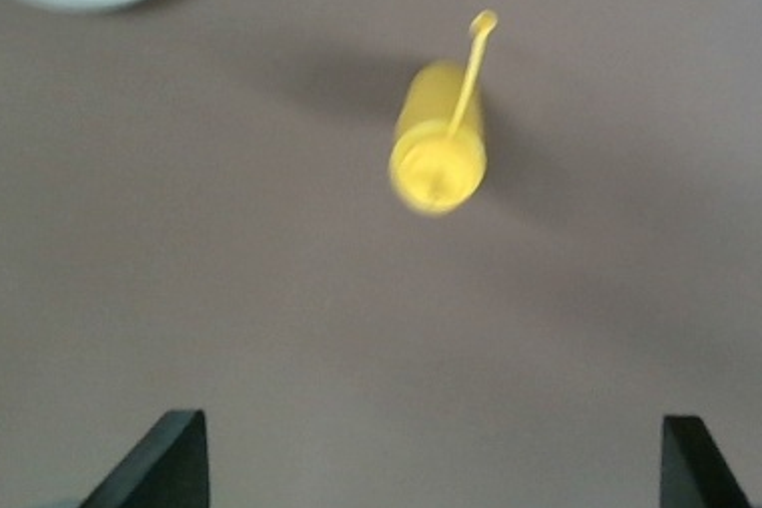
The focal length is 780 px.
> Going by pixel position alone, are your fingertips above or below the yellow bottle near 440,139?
The fingertips appear below the yellow bottle near 440,139 in the photo.
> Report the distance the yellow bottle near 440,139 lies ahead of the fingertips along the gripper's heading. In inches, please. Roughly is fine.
It's 9in.
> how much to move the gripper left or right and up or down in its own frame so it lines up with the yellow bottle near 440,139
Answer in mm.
You'd move 13mm left and 39mm up.
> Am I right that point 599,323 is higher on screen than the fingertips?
Yes.
